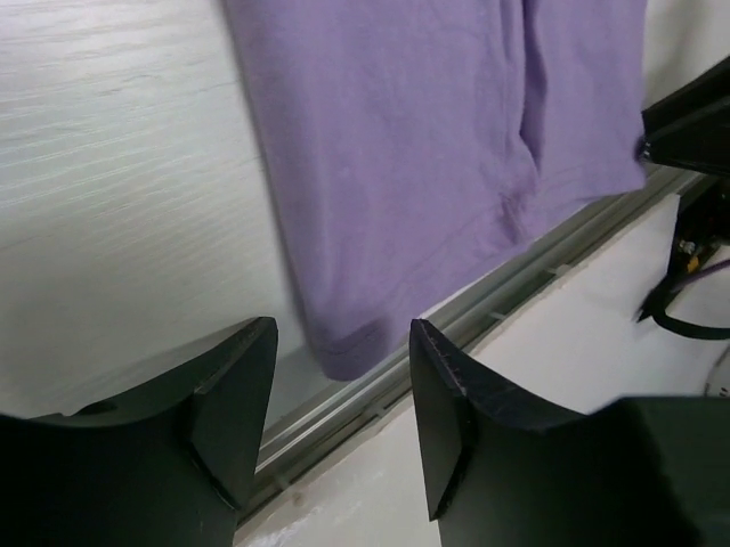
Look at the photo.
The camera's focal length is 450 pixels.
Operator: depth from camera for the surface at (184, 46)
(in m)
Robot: 0.110 m.
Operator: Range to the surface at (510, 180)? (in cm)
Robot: 20.7 cm.
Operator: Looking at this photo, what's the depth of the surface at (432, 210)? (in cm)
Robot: 18.0 cm.
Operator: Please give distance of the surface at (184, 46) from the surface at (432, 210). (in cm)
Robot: 10.6 cm.
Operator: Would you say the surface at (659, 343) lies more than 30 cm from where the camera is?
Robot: Yep.
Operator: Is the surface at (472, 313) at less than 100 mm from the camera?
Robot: Nope.
